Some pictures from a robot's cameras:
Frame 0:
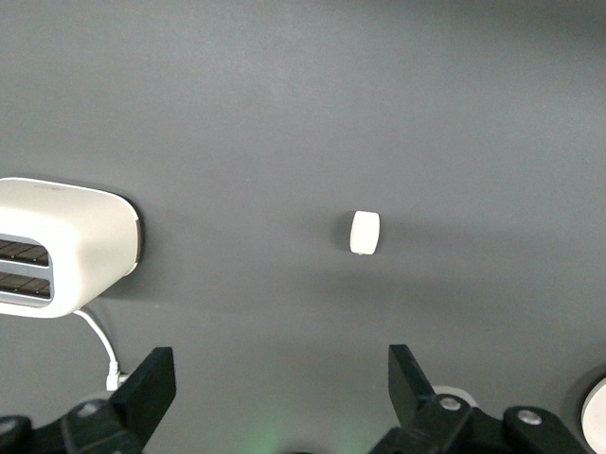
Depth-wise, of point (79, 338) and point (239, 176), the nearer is point (239, 176).
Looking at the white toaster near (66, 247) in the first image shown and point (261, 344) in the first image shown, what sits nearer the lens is the white toaster near (66, 247) in the first image shown.
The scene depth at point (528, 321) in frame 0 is 578 mm.
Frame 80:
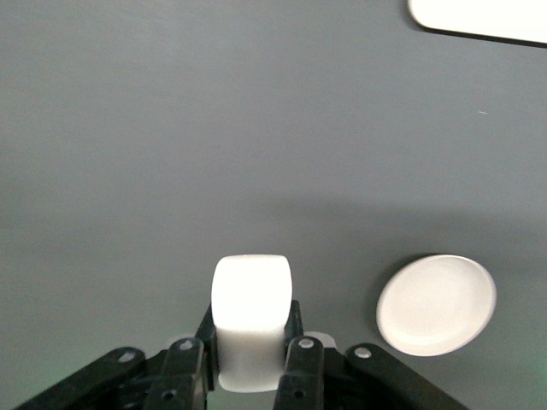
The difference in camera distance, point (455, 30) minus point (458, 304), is -133 mm.
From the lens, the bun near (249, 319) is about 140 mm away.
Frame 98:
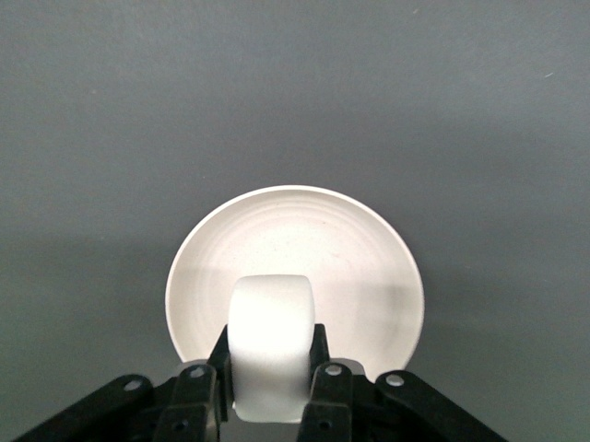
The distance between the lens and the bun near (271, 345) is 133 mm.
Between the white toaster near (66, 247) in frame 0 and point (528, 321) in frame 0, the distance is 657 mm.
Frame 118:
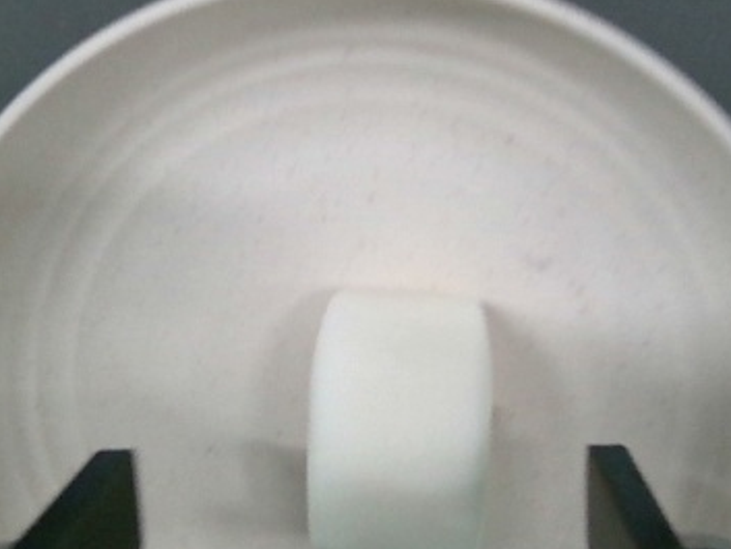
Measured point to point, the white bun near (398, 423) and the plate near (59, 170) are 90 mm apart.
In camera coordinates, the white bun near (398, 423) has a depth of 175 mm.
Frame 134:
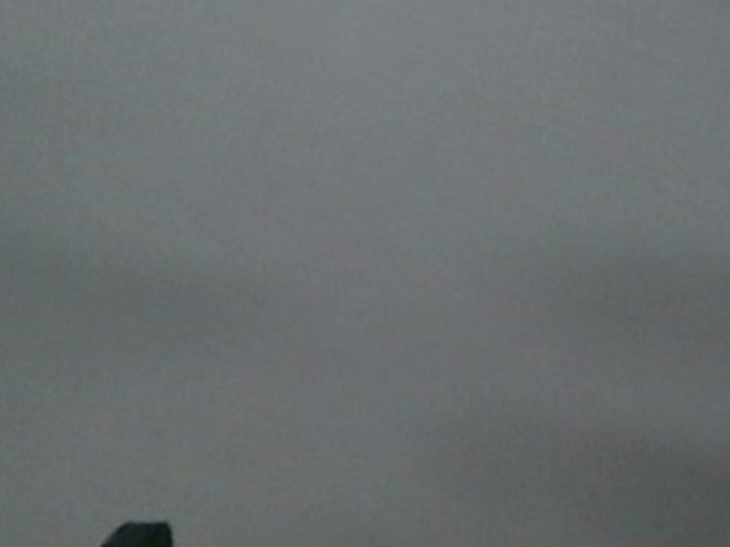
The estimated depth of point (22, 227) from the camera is 408 mm.
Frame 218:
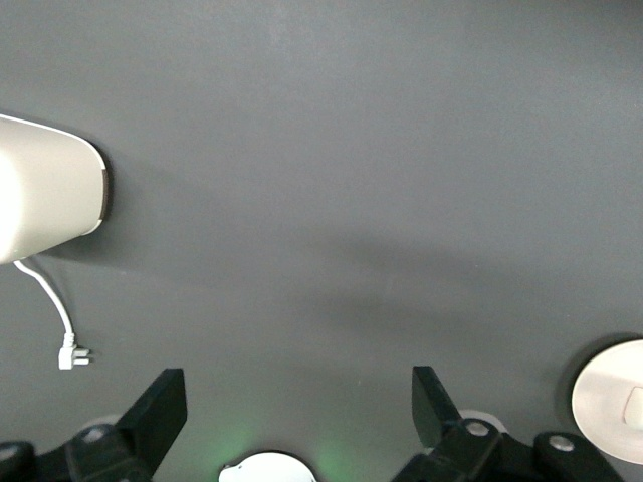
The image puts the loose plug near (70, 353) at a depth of 595 mm.
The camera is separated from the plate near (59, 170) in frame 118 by 174 mm.
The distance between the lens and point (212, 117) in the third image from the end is 173 mm.
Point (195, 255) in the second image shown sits 522 mm from the camera.
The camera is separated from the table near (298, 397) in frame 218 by 617 mm.
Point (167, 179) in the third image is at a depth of 285 mm.
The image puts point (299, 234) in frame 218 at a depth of 537 mm.
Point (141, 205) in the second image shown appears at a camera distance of 492 mm.
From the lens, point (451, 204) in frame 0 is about 534 mm away.
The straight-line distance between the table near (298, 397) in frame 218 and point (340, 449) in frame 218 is 122 mm.
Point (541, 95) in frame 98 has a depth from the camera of 263 mm.
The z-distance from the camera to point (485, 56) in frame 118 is 161 mm.
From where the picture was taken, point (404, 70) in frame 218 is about 470 mm away.
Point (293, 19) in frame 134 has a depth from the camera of 367 mm.
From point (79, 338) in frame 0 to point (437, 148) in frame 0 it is 664 mm.
